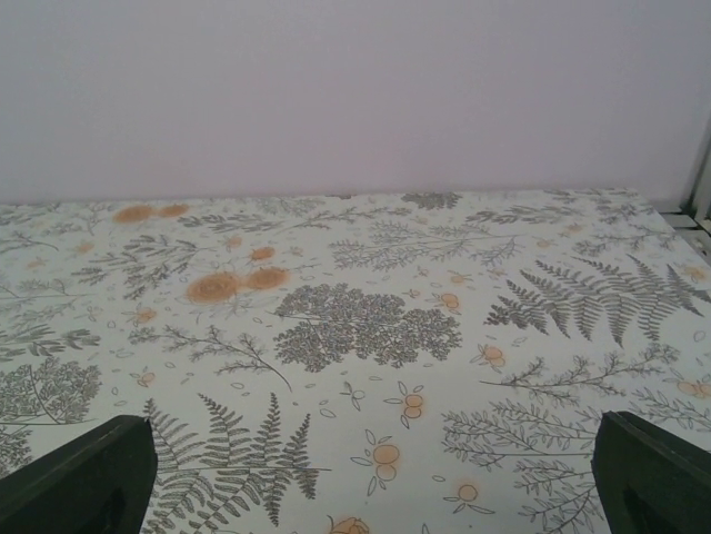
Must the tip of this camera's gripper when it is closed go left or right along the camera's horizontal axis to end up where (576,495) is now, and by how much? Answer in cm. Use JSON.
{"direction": "right", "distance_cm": 9.5}

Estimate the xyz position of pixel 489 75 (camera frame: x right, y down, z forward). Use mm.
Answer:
(119, -170, 420)

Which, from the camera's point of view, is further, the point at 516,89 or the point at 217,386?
the point at 516,89

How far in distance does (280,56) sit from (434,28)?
137mm

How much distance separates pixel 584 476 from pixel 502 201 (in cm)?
28.7

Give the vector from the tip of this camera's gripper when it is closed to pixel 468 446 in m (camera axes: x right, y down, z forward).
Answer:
(0.052, 0.054, 0.140)

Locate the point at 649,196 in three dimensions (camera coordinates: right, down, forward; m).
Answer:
(0.294, -0.071, 0.467)

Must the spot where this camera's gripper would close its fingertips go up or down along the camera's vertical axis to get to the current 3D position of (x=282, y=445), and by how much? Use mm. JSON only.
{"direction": "down", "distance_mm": 57}

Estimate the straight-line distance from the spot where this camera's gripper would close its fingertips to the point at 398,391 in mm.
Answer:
178

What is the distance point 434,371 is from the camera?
0.915ft

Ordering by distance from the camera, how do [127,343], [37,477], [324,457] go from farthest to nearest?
[127,343] > [324,457] > [37,477]

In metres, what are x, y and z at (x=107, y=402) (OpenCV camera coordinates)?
(-0.144, 0.078, 0.278)

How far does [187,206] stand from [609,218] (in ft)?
1.333

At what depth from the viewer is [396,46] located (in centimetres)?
41.3

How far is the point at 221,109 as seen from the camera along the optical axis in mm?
458

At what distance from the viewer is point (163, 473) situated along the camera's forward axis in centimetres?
23.5

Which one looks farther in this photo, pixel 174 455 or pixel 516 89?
pixel 516 89

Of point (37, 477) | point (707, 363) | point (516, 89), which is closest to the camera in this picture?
point (37, 477)

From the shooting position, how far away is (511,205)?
0.446 metres

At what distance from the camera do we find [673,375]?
262 mm

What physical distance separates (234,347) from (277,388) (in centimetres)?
4.9

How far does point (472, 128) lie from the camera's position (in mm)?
448

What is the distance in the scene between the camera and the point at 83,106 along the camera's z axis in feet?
1.536

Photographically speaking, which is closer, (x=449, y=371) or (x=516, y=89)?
(x=449, y=371)

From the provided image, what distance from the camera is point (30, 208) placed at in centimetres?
51.9

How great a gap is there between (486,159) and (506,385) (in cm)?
26.6
